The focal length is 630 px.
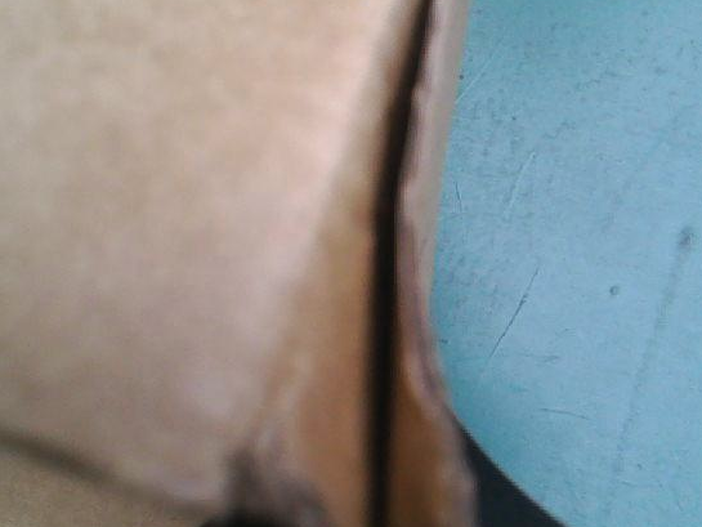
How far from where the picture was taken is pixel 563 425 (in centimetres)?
25.5

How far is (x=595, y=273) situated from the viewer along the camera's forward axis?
0.864 feet

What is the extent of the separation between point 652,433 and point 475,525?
210 millimetres

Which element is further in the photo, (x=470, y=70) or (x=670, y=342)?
(x=470, y=70)

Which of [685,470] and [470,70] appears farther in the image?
[470,70]

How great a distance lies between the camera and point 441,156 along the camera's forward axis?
0.916 ft

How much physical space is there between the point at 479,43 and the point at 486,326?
0.129m

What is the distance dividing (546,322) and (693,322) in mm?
58

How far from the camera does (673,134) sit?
0.270 meters

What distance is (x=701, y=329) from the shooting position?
10.05 inches

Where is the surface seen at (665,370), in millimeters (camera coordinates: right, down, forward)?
(125, 43, 254)

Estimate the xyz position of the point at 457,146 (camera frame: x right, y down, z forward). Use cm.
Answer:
(4.8, -5.2, 28.1)

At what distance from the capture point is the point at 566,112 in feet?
0.909

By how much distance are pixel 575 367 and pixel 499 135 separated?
4.10 inches

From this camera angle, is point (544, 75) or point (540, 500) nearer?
point (540, 500)

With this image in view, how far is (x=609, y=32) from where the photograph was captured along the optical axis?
0.923 ft

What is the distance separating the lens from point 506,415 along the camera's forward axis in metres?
0.258

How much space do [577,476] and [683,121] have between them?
0.509 ft

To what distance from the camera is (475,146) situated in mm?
279

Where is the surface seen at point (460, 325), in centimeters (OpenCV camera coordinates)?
(4.6, 2.6, 26.7)
